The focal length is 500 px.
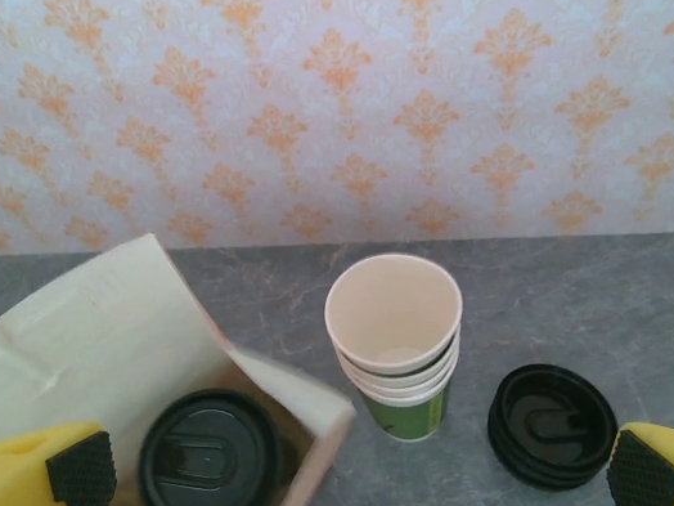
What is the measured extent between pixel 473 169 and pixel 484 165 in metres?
0.011

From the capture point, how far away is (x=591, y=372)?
0.431 meters

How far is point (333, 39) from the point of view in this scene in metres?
0.413

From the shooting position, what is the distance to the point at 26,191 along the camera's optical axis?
0.598 meters

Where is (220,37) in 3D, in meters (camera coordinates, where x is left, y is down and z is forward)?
(0.097, -0.180, 0.426)

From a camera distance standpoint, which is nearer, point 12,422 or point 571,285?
point 12,422

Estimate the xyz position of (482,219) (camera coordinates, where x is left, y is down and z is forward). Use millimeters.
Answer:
(-158, -36, 537)

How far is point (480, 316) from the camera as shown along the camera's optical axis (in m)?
0.491

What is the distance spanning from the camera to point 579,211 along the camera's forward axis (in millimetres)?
512

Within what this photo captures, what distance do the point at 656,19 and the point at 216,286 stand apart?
1.597ft

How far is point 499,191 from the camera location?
0.508 meters

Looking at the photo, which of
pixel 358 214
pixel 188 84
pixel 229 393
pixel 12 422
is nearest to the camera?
pixel 12 422

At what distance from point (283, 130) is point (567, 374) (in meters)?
0.333

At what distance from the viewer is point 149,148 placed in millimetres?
526

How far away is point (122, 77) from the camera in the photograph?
468 mm

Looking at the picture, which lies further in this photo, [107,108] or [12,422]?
[107,108]

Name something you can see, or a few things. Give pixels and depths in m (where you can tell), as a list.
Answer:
- bag [85, 340]
- coffee lid [209, 461]: 0.308 m

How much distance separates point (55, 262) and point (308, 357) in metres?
0.387
